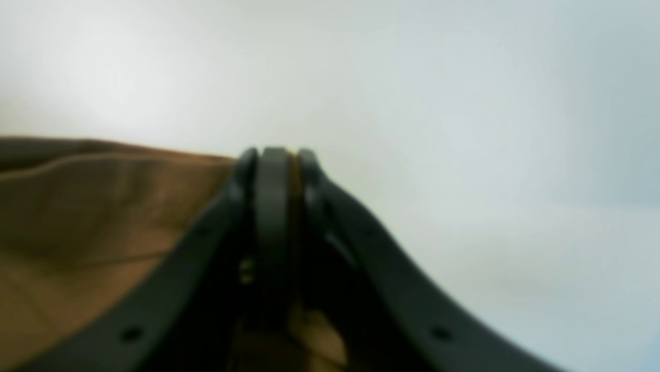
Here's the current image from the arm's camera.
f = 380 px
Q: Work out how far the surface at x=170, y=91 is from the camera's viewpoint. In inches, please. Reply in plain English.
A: Looks like 4.8 in.
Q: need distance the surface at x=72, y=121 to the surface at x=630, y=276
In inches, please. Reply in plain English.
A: That's roughly 7.6 in.
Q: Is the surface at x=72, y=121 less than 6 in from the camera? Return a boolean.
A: True
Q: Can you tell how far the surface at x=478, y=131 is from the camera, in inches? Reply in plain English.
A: 5.4 in from the camera.
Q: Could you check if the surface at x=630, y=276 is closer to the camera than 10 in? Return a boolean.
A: True
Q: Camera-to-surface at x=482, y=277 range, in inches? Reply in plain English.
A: Roughly 5.1 in from the viewpoint.
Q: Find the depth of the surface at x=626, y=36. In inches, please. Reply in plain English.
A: The surface at x=626, y=36 sits about 6.0 in away.
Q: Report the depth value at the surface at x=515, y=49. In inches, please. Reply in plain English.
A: Approximately 5.7 in.
